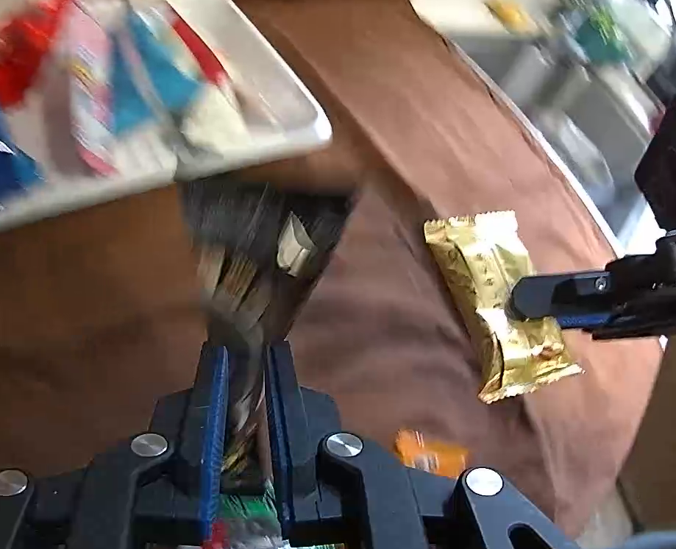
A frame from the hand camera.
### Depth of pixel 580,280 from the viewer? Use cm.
17.5 cm

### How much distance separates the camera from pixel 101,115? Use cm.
23.9 cm

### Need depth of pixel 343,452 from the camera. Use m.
0.080 m

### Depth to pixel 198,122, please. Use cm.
26.9 cm

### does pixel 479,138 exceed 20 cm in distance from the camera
yes

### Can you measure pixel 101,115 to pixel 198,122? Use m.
0.063 m

